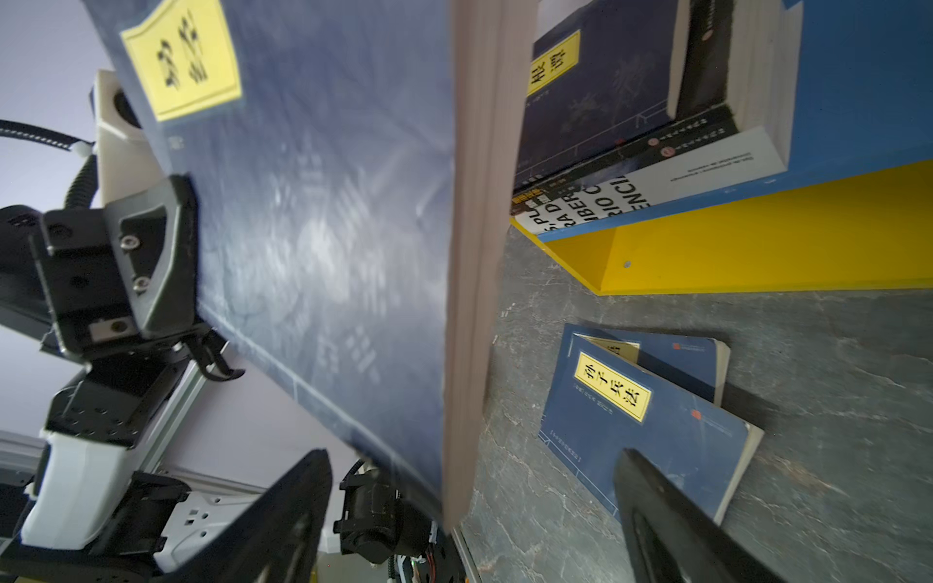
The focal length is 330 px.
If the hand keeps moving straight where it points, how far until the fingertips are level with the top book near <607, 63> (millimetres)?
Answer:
230 millimetres along the approach axis.
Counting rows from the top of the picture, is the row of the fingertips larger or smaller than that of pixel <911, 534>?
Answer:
The row number is smaller for the fingertips.
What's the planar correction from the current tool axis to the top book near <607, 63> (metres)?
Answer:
Move the gripper 0.107 metres right and 0.114 metres up.
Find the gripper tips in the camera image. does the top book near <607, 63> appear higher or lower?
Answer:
In the camera image, the top book near <607, 63> appears higher than the gripper tips.
